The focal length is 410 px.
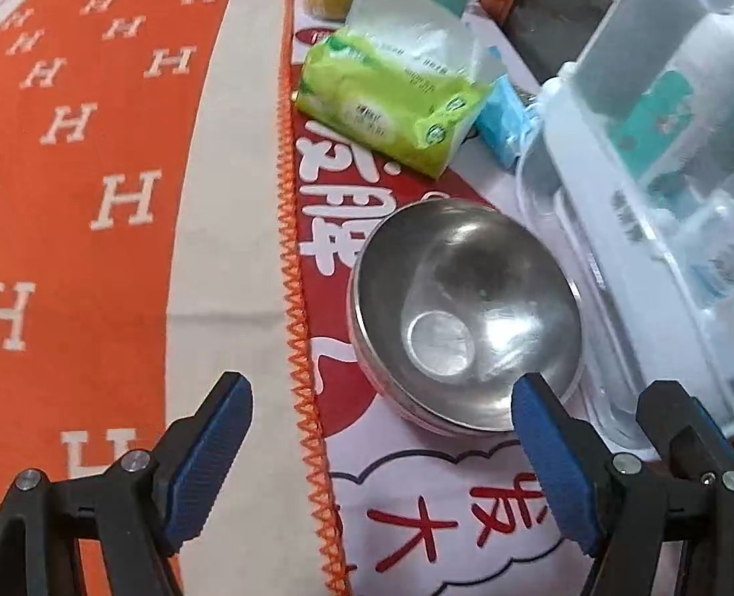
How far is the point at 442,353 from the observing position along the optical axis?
0.209 metres

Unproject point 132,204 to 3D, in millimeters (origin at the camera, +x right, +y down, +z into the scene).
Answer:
(-154, -59, 234)

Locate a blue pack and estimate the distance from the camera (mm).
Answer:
[504,123], 311 mm

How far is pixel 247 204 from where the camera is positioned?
253mm

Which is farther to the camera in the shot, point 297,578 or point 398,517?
point 398,517

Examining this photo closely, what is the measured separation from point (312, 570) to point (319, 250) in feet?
0.597

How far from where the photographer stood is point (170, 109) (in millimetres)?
278

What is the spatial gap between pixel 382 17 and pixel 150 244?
0.761ft

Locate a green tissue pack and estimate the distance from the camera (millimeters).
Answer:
(399, 100), 264 millimeters

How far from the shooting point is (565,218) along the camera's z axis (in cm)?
23.7

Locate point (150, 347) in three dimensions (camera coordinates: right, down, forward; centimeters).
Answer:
(-11.6, 2.8, 19.8)

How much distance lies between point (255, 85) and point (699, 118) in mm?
334

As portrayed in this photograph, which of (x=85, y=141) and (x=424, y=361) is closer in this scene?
(x=424, y=361)

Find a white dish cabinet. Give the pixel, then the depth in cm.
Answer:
[714, 192], 15.6 cm

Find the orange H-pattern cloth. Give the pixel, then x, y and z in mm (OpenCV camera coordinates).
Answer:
(66, 167), at (-223, -92, 233)

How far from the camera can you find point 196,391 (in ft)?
0.640

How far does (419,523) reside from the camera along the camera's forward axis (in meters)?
0.189

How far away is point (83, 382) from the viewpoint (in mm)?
180

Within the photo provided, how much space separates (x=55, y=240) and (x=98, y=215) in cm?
3.5

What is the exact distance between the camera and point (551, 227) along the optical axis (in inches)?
10.18

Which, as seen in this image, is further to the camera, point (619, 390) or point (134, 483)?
point (619, 390)
